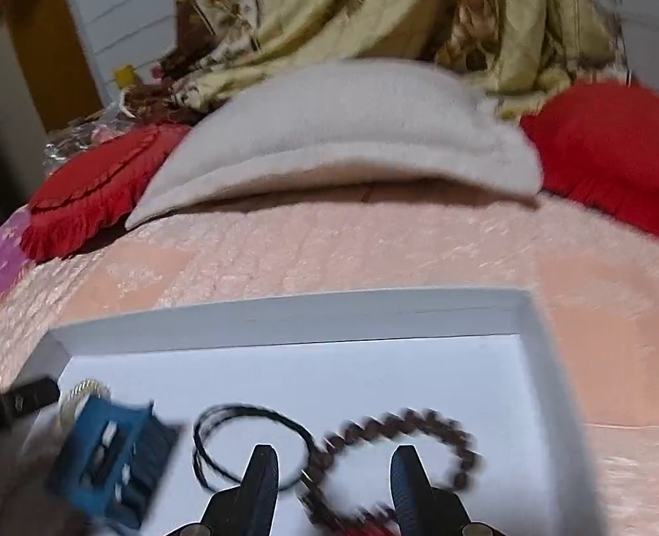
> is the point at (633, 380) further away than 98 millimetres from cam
Yes
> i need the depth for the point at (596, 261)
That's 25.0 centimetres.
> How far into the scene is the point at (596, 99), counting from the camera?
The camera is 36.7 centimetres from the point at (596, 99).
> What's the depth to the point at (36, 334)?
It's 32.4 centimetres away.
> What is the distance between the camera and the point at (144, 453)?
It's 16.5 centimetres away.
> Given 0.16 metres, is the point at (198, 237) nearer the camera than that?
No
